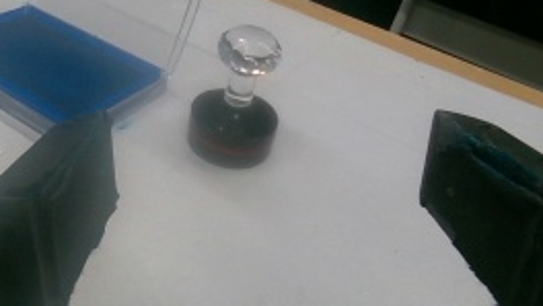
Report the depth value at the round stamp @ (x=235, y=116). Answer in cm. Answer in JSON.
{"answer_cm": 25.7}
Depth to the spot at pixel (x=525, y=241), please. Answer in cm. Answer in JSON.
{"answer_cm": 7.5}
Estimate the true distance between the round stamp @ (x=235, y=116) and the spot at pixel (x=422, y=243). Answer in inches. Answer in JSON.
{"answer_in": 4.9}
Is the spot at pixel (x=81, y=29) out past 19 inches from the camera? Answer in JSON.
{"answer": false}
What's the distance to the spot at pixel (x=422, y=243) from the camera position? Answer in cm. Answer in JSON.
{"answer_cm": 25.3}
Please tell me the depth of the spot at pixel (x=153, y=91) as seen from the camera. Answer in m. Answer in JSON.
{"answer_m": 0.287}
